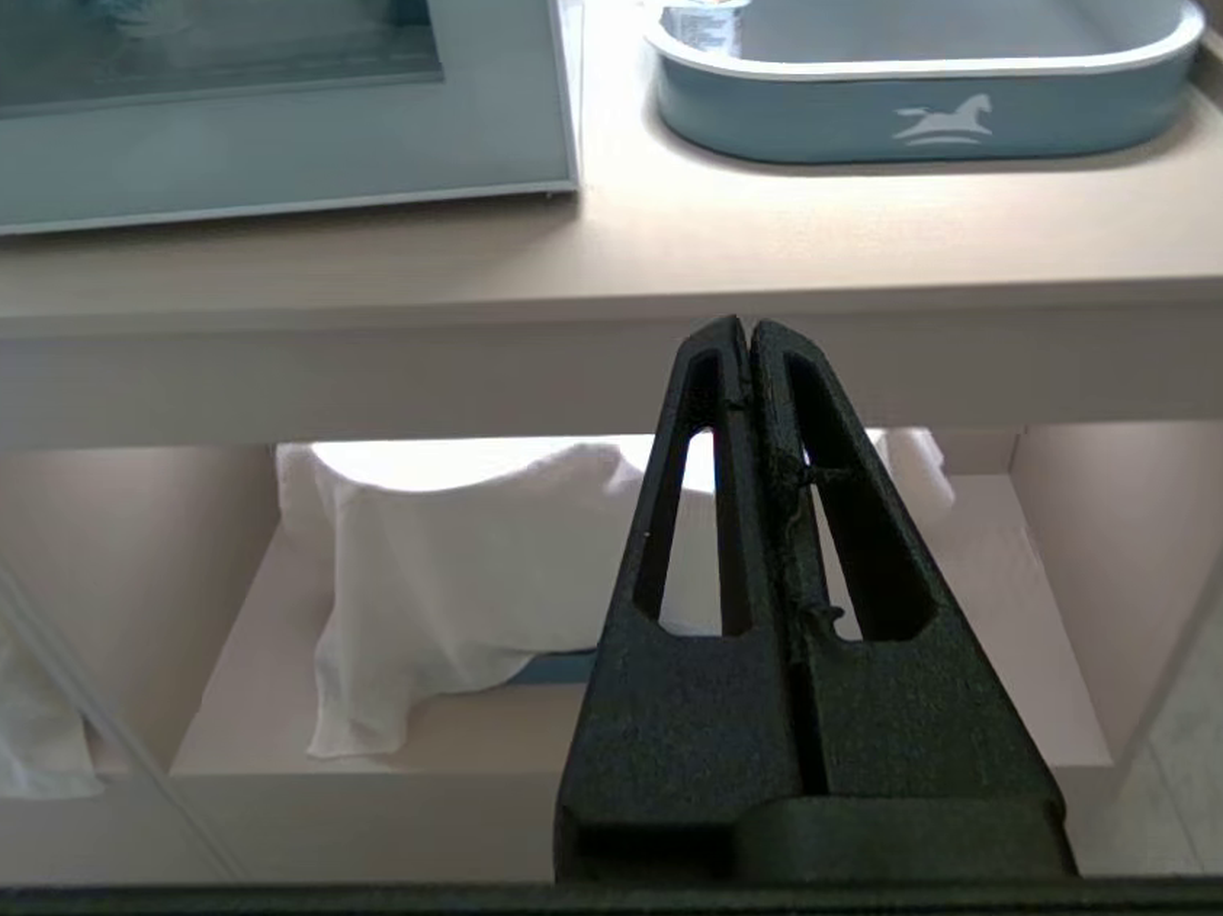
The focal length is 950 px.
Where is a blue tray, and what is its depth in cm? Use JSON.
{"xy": [920, 38], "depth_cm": 71.7}
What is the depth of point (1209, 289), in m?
0.47
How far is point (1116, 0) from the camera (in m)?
0.68
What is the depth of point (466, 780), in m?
0.82
